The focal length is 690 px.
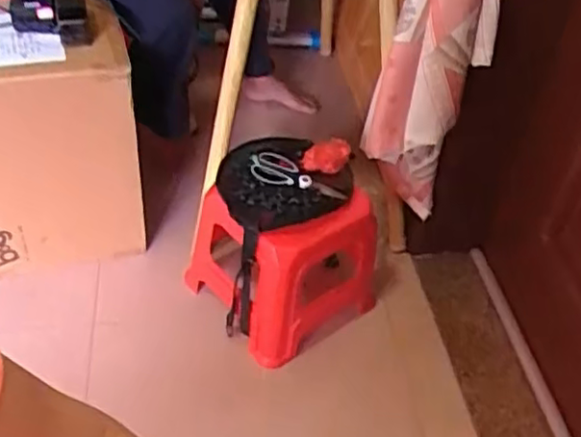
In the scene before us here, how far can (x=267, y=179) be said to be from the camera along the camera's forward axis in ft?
4.317

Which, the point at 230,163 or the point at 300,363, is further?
the point at 300,363

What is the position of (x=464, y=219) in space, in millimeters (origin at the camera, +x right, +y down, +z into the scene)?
(390, 3, 1535)

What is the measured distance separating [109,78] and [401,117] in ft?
1.825

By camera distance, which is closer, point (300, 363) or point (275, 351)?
point (275, 351)

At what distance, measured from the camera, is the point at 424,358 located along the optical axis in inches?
56.72

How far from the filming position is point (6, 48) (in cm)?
129.6

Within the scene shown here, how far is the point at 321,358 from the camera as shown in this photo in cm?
152.6

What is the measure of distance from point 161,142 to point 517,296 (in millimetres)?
923

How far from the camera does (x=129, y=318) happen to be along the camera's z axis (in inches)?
60.78

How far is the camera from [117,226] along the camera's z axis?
5.038ft

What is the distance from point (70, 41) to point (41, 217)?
1.178 ft

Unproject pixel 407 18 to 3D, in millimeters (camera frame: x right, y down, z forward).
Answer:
(213, -364, 1250)

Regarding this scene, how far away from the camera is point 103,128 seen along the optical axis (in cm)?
132.2

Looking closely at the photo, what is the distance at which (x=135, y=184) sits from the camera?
4.914 feet

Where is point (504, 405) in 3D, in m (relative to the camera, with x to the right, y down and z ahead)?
(0.428, 0.374, 1.363)

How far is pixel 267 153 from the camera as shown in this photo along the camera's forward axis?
136.9cm

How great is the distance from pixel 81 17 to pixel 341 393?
935 millimetres

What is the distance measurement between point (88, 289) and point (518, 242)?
3.180 ft

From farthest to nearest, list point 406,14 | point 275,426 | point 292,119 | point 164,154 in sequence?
1. point 292,119
2. point 164,154
3. point 275,426
4. point 406,14

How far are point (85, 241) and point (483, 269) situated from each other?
91.3cm

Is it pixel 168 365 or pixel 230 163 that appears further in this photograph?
pixel 168 365

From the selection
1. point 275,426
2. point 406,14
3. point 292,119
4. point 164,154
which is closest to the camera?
point 406,14
